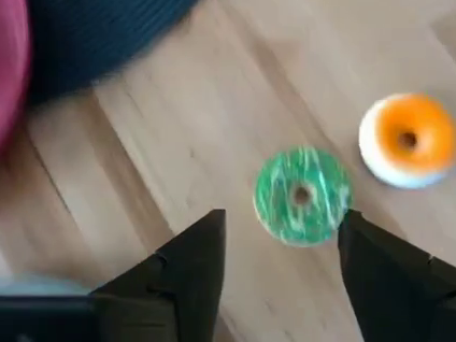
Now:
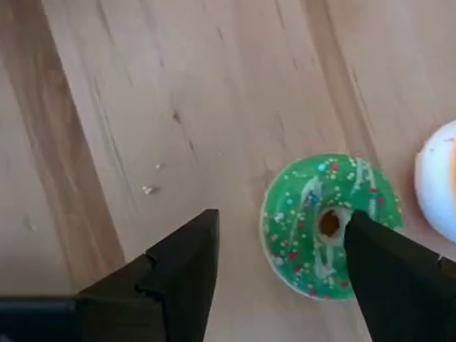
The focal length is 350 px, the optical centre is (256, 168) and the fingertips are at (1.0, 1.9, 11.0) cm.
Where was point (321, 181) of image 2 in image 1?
[282, 170]
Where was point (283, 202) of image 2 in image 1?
[262, 190]
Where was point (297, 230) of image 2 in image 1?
[273, 204]
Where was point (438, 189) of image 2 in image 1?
[373, 152]
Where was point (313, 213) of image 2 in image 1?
[283, 191]
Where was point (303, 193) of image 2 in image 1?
[272, 180]
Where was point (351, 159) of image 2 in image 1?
[300, 150]
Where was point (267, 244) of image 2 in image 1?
[260, 218]
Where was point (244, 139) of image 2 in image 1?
[236, 156]
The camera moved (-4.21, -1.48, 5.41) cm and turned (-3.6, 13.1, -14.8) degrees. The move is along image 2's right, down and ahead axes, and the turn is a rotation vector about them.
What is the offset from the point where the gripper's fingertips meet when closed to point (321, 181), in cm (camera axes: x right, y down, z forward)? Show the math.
In image 1: (282, 170)
Lens distortion: small
Without the rotation = (282, 170) rotated by (3.6, -13.1, 14.8) degrees = (204, 144)
Shift in x = 204 − 321 = -117 px
Pixels from centre = 204 − 256 = -52 px
Depth = (focal length × move right − pixels from centre × move ahead) ÷ shift = (350 × (-4.21) − (-52) × 5.41) ÷ (-117) = (-1473.5 − (-281.32)) ÷ (-117) = -1192.18 ÷ (-117) = 10.2 cm
Right of the camera = (x − centre x) × depth ÷ focal length = (321 − 256) × 10.2 ÷ 350 = 1.9 cm
Down from the camera = (y − centre y) × depth ÷ focal length = (181 − 168) × 10.2 ÷ 350 = 0.4 cm
Offset = (right, down, depth) − fingertips = (1.9, 0.4, 10.2) − (1.0, 1.9, 11.0) = (0.9, -1.5, -0.8) cm
Between the fingers? maybe
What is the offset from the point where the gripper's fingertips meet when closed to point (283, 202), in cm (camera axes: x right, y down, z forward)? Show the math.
In image 1: (262, 190)
Lens distortion: small
Without the rotation = (262, 190) rotated by (3.6, -13.1, 14.8) degrees = (179, 159)
Shift in x = 179 − 283 = -104 px
Pixels from centre = 179 − 256 = -77 px
Depth = (focal length × move right − pixels from centre × move ahead) ÷ shift = (350 × (-4.21) − (-77) × 5.41) ÷ (-104) = (-1473.5 − (-416.57)) ÷ (-104) = -1056.93 ÷ (-104) = 10.2 cm
Right of the camera = (x − centre x) × depth ÷ focal length = (283 − 256) × 10.2 ÷ 350 = 0.8 cm
Down from the camera = (y − centre y) × depth ÷ focal length = (202 − 168) × 10.2 ÷ 350 = 1.0 cm
Offset = (right, down, depth) − fingertips = (0.8, 1.0, 10.2) − (1.0, 1.9, 11.0) = (-0.2, -0.9, -0.8) cm
Between the fingers? maybe
